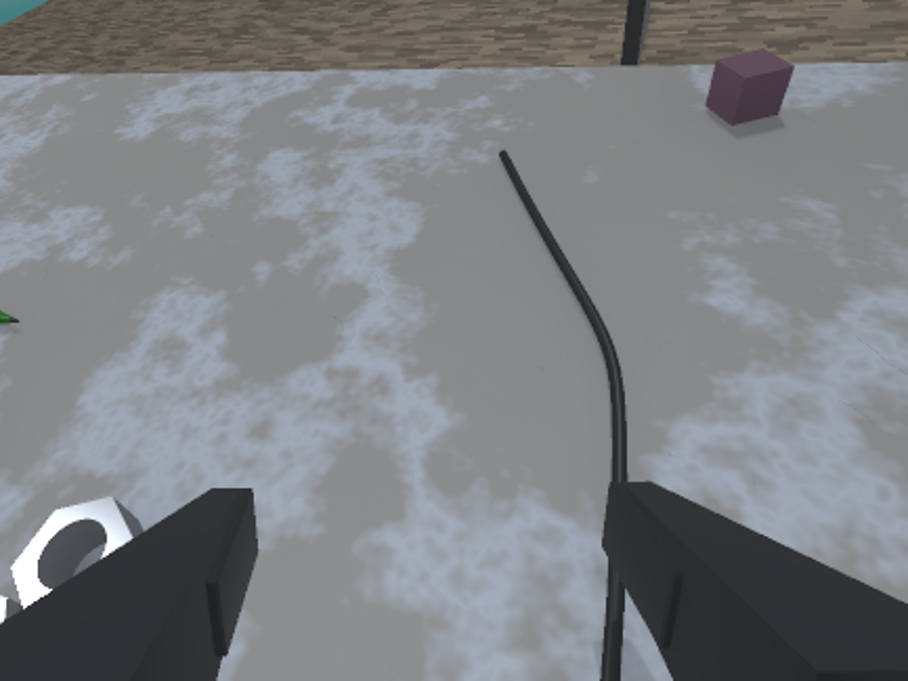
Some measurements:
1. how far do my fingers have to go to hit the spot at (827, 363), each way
134 millimetres right, 16 millimetres up, 57 millimetres forward
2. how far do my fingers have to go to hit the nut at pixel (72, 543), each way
109 millimetres left, 36 millimetres down, 37 millimetres forward
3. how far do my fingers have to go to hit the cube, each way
165 millimetres right, 112 millimetres up, 177 millimetres forward
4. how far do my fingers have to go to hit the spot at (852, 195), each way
185 millimetres right, 65 millimetres up, 125 millimetres forward
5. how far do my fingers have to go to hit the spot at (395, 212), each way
4 millimetres left, 53 millimetres up, 175 millimetres forward
